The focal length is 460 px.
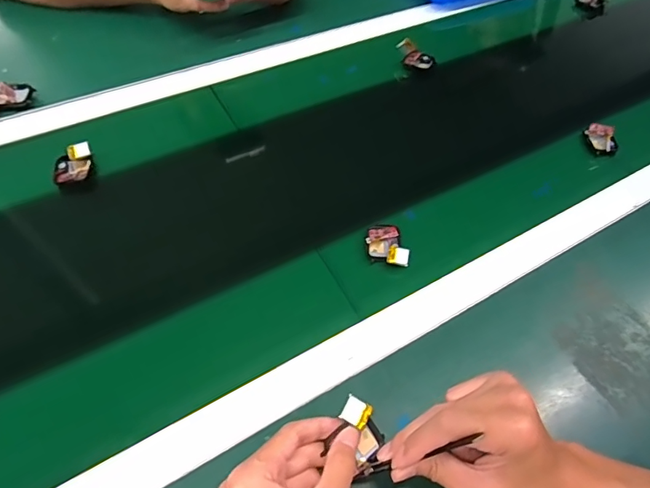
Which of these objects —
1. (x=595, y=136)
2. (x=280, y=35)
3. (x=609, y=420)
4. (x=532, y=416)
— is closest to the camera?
(x=532, y=416)

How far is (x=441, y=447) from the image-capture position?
0.938 feet

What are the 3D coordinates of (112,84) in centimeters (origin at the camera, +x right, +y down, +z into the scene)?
(-28.4, -21.9, 68.2)

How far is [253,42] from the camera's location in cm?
71.7

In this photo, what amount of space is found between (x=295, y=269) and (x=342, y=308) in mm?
73

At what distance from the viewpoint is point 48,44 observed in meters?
0.708

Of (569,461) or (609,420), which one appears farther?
(609,420)

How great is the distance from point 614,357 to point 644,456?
0.288 ft

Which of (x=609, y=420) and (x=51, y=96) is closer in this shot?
(x=609, y=420)

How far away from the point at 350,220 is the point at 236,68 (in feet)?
1.142

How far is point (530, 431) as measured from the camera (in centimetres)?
27.7

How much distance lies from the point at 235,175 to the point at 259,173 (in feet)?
0.143

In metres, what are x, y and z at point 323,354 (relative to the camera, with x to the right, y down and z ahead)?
(0.001, 0.103, 0.439)

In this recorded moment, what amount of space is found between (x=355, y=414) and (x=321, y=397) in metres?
0.058

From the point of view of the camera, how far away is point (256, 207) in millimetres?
926

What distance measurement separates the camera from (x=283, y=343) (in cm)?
47.6

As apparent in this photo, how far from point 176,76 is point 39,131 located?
0.593ft

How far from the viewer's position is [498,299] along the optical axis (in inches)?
17.30

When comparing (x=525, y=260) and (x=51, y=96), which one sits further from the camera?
(x=525, y=260)

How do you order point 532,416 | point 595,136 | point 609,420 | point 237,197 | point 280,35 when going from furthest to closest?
point 237,197
point 280,35
point 595,136
point 609,420
point 532,416

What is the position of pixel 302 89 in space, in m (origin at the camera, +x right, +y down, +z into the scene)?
(-0.029, -0.233, 0.714)

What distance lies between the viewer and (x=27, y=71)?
675mm

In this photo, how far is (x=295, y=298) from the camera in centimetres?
49.7
